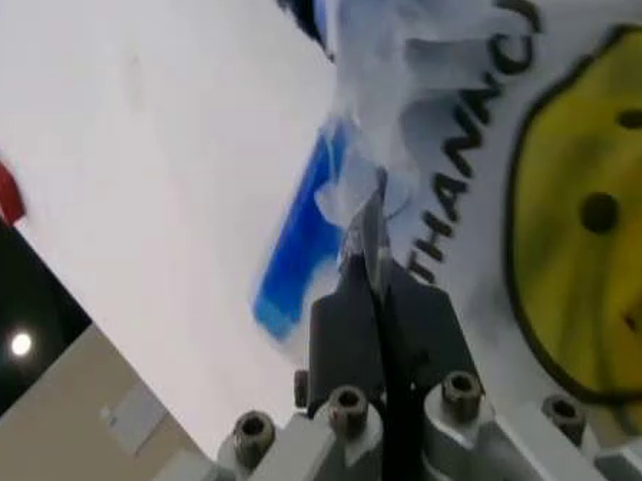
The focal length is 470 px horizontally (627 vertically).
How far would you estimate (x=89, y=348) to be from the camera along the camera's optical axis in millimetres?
2252

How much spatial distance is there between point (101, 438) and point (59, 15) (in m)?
1.89

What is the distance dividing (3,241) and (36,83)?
135.86 inches

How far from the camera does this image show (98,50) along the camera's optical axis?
0.53 meters

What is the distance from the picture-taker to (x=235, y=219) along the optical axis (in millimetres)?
502

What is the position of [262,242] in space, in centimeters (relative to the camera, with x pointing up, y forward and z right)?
(-0.3, 48.9, -6.1)

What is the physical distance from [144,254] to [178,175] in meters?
0.18

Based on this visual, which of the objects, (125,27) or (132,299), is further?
(132,299)

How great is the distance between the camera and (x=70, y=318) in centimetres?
421.3

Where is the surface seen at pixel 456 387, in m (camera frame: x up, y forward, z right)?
(-0.023, 0.095, 0.028)

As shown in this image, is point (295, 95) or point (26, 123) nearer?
point (295, 95)

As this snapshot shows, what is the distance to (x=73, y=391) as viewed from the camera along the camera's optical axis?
7.065 feet

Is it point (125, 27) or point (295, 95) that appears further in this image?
point (125, 27)

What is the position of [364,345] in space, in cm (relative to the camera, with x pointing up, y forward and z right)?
(-1.9, 10.8, 1.0)

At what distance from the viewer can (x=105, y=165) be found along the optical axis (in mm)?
627

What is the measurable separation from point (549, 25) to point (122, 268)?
689 mm

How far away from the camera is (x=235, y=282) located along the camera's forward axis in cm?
55.6

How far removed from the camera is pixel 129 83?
51.6cm

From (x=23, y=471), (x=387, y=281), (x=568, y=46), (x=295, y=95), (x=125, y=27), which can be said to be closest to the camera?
(x=387, y=281)

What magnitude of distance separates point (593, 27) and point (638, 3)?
0.01 m

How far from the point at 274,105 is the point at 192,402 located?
527 millimetres

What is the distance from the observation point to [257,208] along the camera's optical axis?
471 mm

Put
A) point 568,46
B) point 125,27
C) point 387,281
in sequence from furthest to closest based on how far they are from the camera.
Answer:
1. point 125,27
2. point 568,46
3. point 387,281
